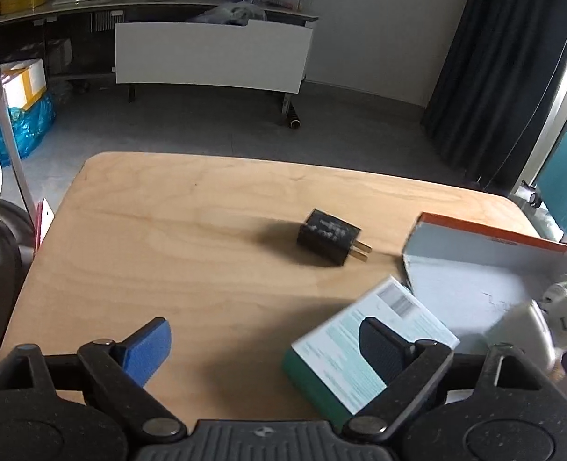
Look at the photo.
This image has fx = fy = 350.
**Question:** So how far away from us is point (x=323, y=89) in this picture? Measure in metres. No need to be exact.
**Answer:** 1.44 meters

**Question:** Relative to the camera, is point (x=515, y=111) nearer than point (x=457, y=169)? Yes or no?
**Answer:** yes

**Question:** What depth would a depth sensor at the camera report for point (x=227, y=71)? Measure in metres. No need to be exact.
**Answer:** 0.94 meters

